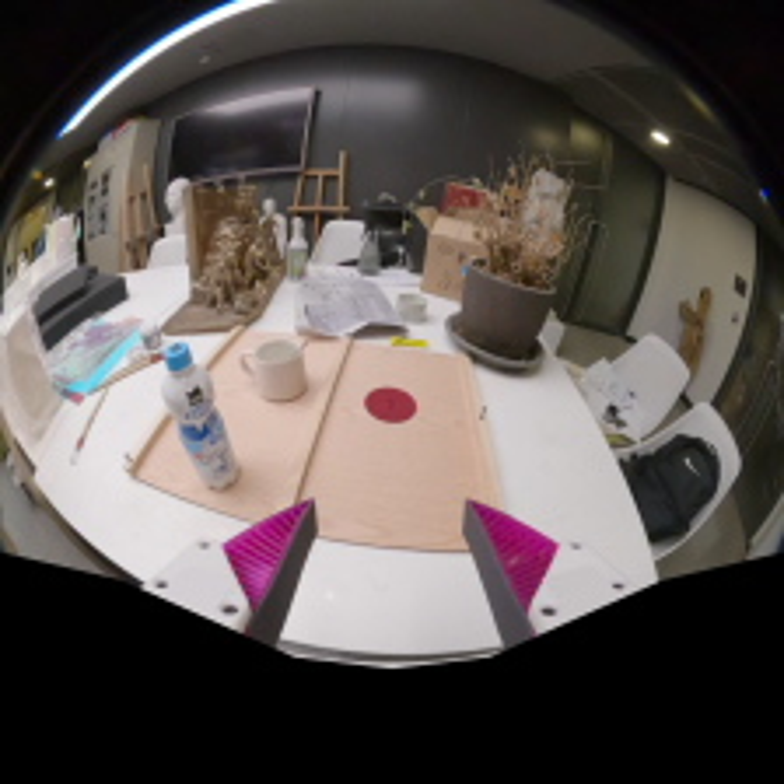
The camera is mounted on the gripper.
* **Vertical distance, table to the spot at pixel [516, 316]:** 133 millimetres
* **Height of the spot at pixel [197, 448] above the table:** 92 millimetres
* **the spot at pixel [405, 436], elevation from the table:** 0 millimetres
